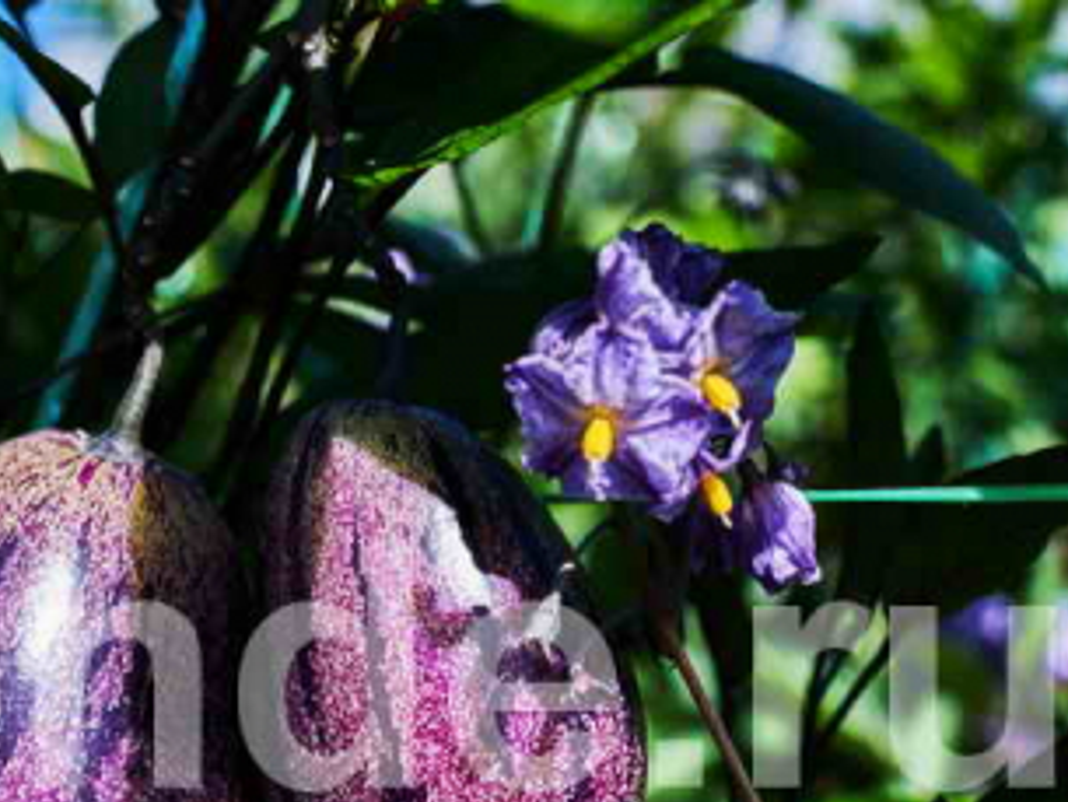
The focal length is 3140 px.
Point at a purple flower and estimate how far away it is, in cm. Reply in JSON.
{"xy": [611, 415], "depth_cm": 40.7}
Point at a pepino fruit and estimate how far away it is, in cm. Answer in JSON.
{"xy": [22, 793], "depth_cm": 41.5}
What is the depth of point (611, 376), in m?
0.405
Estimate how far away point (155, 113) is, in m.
0.513
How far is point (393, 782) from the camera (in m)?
0.417
